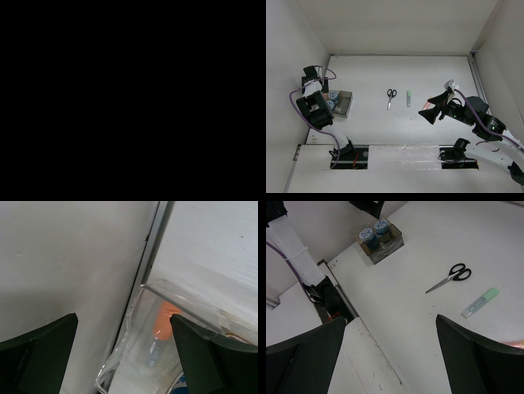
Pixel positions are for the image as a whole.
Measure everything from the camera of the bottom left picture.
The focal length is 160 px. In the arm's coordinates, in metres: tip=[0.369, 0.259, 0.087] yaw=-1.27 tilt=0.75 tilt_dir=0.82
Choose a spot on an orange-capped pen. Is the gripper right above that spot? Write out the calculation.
Orange-capped pen: pixel (163, 321)
Where the gripper would land: (147, 299)
Error right in the image ≈ 0.023 m
Error up in the image ≈ -0.028 m
Image right, in the arm's axes = (cos(yaw), sin(yaw)) = (cos(-1.27), sin(-1.27)) = (0.296, -0.955)
Image up, in the arm's axes = (-sin(yaw), cos(yaw)) = (0.955, 0.296)
Move = error right * image right + error up * image up = 0.023 * (0.296, -0.955) + (-0.028) * (0.955, 0.296) = (-0.020, -0.030) m
New position = tip + move = (0.369, 0.259) + (-0.020, -0.030) = (0.349, 0.229) m
Length of the move = sqrt((-0.020)^2 + (-0.030)^2) = 0.036 m
Lined up (within 0.02 m)? 0.036 >= 0.02, so no
